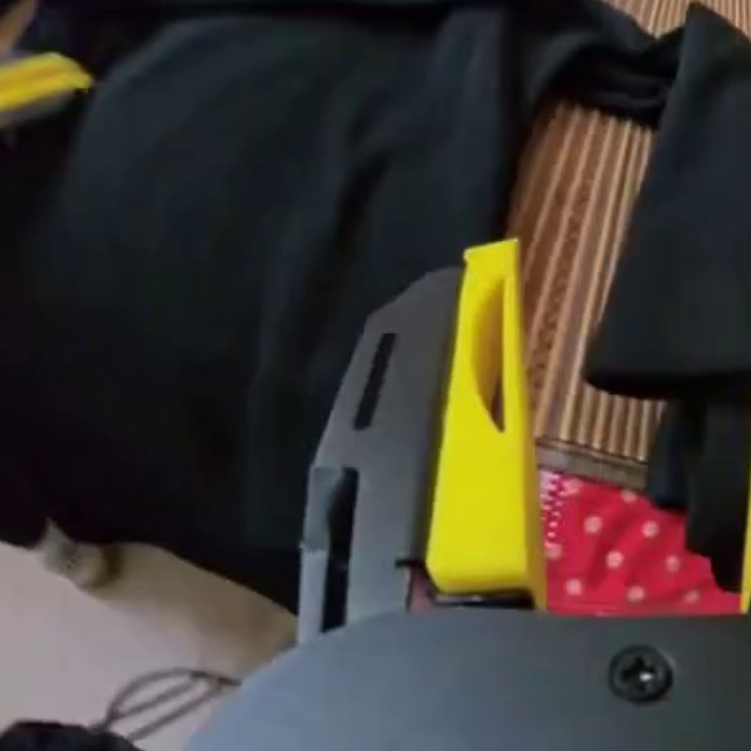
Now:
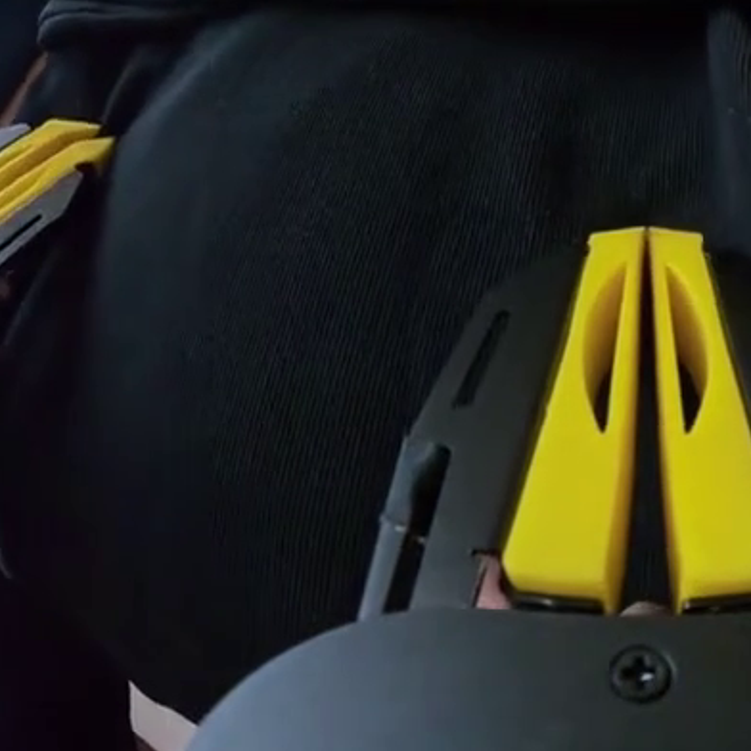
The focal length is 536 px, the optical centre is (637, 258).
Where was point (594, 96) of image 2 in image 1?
[389, 105]
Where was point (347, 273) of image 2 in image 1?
[243, 166]
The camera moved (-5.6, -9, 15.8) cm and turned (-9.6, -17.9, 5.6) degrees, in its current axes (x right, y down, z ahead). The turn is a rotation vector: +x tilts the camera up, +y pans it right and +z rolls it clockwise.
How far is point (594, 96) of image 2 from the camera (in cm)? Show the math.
Match in image 1: (389, 105)
Lens distortion: too large to triangulate
Depth ≈ 18.9 cm
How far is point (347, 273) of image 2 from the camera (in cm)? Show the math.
Match in image 1: (243, 166)
Lens distortion: too large to triangulate
Depth ≈ 15.7 cm
